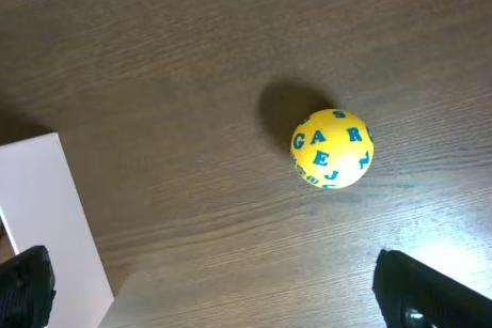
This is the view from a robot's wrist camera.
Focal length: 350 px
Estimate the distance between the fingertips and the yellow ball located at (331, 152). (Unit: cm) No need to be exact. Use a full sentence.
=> The gap between the jaw tips and the yellow ball located at (331, 152) is about 19 cm.
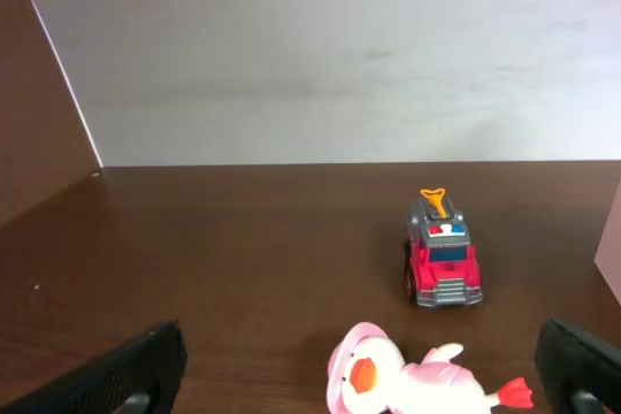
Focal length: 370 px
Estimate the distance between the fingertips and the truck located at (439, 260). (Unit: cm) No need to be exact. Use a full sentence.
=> The gap between the jaw tips and the truck located at (439, 260) is about 24 cm.
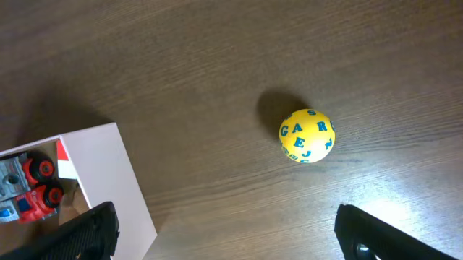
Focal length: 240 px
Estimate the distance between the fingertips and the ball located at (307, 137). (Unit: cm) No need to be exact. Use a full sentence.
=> The gap between the jaw tips and the ball located at (307, 137) is about 19 cm.
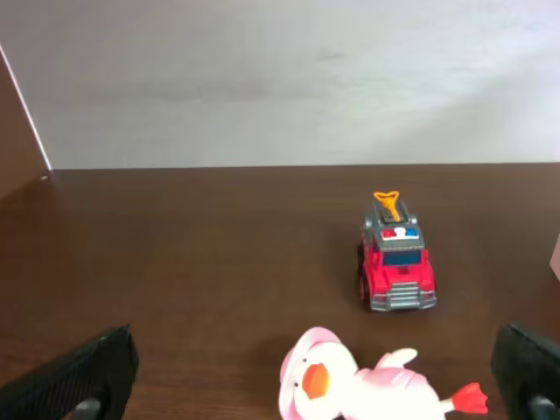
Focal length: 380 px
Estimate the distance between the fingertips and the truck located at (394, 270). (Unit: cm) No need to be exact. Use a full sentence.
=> The gap between the jaw tips and the truck located at (394, 270) is about 24 cm.
